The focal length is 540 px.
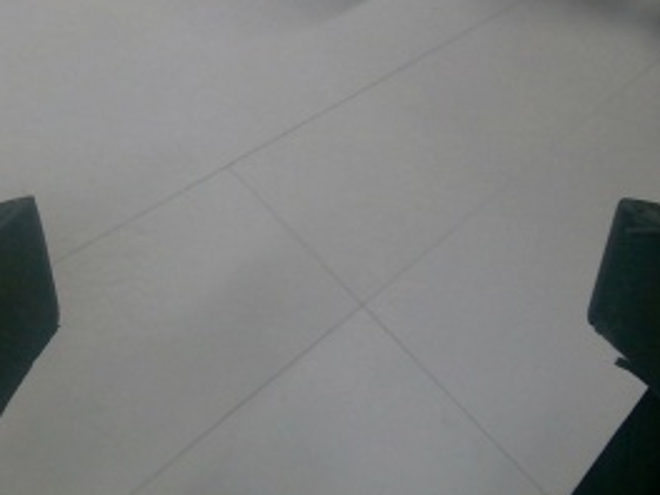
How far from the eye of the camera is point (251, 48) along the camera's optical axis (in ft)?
1.004

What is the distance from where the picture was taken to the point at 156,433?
0.616 feet

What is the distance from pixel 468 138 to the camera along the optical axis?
1.003 feet

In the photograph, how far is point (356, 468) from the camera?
19.9 centimetres

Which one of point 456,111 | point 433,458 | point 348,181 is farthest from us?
point 456,111

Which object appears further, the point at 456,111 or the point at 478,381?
the point at 456,111

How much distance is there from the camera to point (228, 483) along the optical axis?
0.185 meters

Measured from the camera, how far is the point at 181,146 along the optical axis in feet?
0.852

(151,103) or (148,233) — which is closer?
(148,233)

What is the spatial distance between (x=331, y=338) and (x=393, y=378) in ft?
0.098

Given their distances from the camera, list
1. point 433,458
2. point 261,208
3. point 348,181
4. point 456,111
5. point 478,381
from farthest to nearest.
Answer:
point 456,111 > point 348,181 > point 261,208 > point 478,381 > point 433,458

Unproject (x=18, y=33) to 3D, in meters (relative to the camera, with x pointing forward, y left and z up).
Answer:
(0.274, 0.163, 0.112)

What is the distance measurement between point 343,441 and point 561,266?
0.142 meters

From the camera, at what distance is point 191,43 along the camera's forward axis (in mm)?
298

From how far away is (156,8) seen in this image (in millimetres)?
306

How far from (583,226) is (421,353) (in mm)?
123

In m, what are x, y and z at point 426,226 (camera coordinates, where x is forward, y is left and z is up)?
(0.266, -0.046, 0.010)

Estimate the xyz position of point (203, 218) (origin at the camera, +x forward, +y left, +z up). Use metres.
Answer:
(0.240, 0.057, 0.013)

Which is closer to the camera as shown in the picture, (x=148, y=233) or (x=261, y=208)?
(x=148, y=233)

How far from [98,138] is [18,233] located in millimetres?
195

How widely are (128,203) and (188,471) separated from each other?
0.386ft

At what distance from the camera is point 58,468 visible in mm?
174

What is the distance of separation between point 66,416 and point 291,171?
14.7cm
